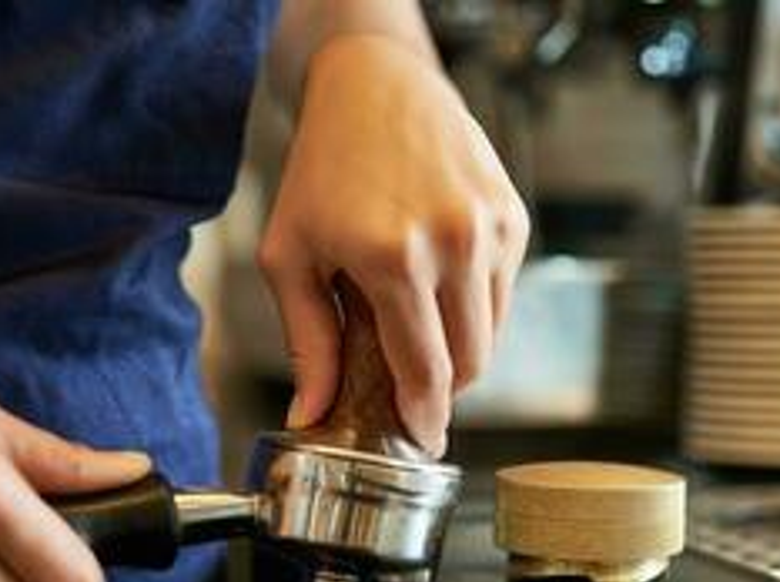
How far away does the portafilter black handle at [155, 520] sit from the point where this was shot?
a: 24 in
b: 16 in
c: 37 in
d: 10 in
c
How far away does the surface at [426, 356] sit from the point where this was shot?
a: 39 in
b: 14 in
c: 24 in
a
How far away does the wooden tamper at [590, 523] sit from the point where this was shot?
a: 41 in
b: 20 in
a
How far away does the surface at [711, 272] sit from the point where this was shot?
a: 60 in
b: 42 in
a
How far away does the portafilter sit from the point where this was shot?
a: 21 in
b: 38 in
b
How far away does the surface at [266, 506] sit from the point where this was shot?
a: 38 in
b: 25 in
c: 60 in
a
